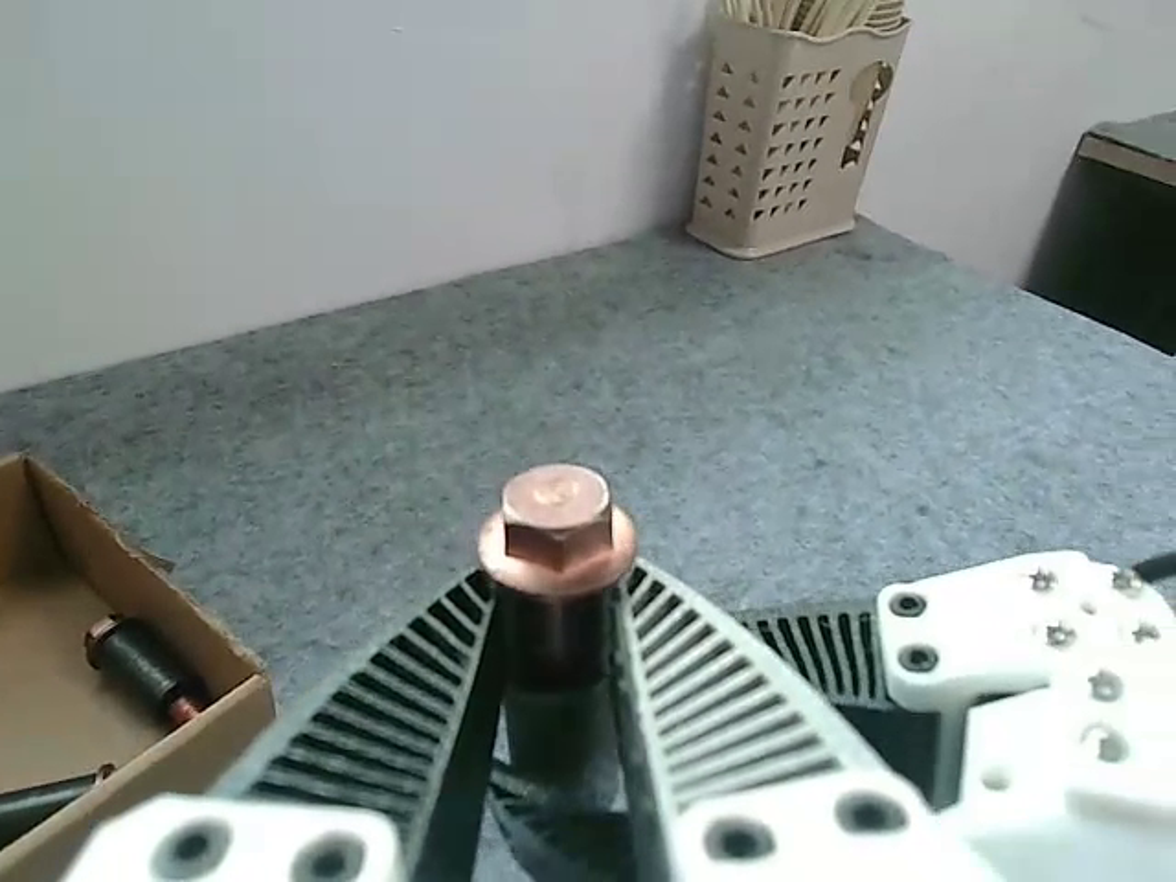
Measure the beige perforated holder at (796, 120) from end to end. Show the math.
Actual size: about 15.6 cm
Edge pixels: (781, 248), (811, 37)
Size in the image = sqrt((811 - 781)^2 + (248 - 37)^2) = 213 px
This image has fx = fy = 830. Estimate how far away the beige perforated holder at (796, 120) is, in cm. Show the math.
Depth = focal length * actual size / size in the image = 830 * 15.6 / 213 = 60.8 cm
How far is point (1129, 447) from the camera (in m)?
0.484
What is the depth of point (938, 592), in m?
0.129
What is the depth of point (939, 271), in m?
0.668
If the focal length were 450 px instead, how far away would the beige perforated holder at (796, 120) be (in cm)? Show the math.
Depth = focal length * actual size / size in the image = 450 * 15.6 / 213 = 33.0 cm
